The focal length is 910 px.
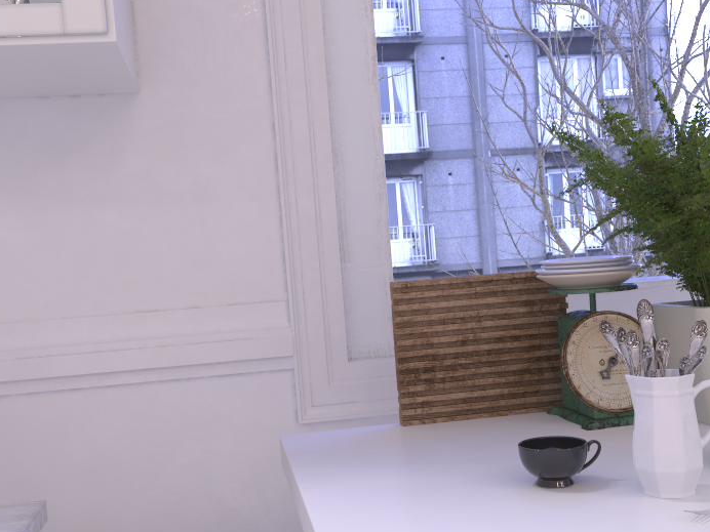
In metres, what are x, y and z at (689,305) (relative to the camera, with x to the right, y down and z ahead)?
(0.52, 0.06, 1.41)

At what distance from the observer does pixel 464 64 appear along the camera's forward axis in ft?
17.2

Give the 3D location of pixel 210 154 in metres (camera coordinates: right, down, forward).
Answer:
(-0.27, -0.21, 1.74)

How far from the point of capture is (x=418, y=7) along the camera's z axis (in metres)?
5.22

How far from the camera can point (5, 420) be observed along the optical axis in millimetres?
1678

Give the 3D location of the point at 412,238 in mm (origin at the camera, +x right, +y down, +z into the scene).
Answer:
(332, -157, 5206)

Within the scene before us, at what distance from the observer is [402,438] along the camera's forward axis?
1373 mm

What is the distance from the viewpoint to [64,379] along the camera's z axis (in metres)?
1.68

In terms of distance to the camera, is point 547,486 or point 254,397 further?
point 254,397

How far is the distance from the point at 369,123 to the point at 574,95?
2.14 meters

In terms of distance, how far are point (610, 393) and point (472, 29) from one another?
4.21 meters

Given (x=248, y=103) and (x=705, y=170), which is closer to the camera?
(x=705, y=170)

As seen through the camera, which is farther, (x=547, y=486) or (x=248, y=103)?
(x=248, y=103)

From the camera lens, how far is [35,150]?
1690mm

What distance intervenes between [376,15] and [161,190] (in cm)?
371

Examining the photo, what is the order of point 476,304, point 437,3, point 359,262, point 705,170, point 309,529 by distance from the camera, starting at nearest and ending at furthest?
point 309,529 → point 705,170 → point 476,304 → point 359,262 → point 437,3

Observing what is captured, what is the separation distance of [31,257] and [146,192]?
241 mm

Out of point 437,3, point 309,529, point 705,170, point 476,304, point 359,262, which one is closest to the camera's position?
point 309,529

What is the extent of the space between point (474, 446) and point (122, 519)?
78 cm

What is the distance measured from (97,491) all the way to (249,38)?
90 centimetres

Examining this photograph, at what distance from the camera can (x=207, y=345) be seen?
1.71m

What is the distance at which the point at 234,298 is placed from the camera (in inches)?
68.6

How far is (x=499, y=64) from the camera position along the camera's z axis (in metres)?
5.29
